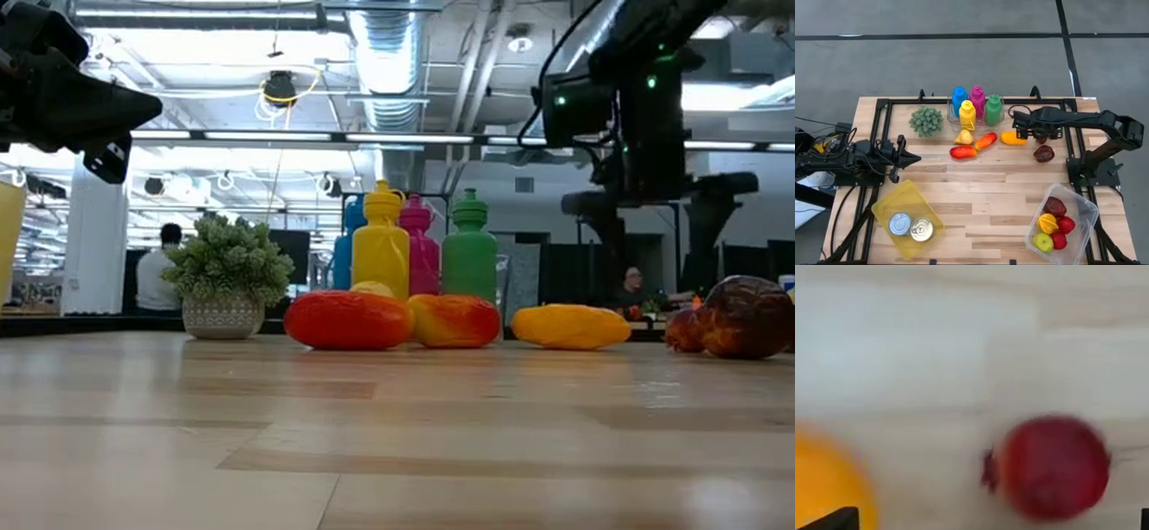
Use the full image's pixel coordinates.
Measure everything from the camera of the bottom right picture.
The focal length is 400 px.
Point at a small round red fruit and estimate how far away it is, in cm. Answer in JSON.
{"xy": [1047, 466], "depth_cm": 15.5}
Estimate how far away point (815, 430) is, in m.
0.181
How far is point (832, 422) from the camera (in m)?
0.182
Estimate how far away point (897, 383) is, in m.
0.185
